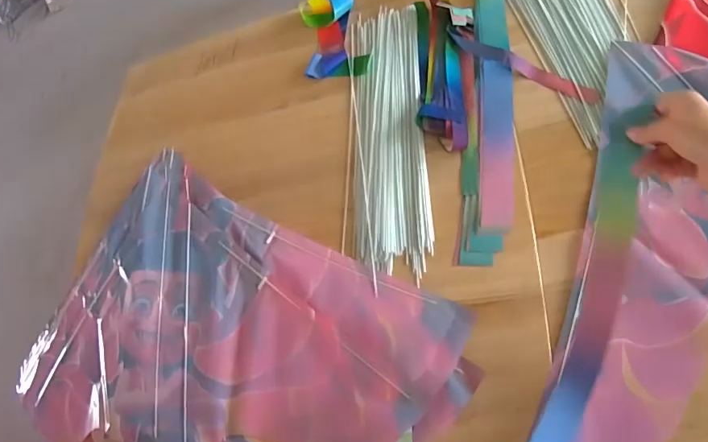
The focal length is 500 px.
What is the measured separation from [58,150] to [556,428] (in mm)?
2092

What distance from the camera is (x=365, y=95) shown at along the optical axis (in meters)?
0.70

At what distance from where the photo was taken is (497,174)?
1.901 feet

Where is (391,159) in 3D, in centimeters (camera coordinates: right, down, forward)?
(4.8, -7.9, 64.1)

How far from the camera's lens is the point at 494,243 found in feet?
1.81

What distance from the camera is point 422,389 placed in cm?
50.6

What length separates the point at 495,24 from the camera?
66.3cm

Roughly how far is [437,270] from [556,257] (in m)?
0.13

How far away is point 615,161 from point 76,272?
830 mm

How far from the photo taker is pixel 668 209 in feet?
1.58

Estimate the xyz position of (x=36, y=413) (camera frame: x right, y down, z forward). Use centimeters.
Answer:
(-55.2, 36.3, 69.6)

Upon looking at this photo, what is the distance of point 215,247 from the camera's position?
0.66 m

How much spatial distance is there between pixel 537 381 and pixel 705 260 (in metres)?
0.23

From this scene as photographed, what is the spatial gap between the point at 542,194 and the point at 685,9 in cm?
36.4

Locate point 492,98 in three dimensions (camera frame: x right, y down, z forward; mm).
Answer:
(180, -157, 616)

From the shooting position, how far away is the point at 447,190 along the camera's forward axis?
1.948 ft

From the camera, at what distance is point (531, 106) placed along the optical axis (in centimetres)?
60.1
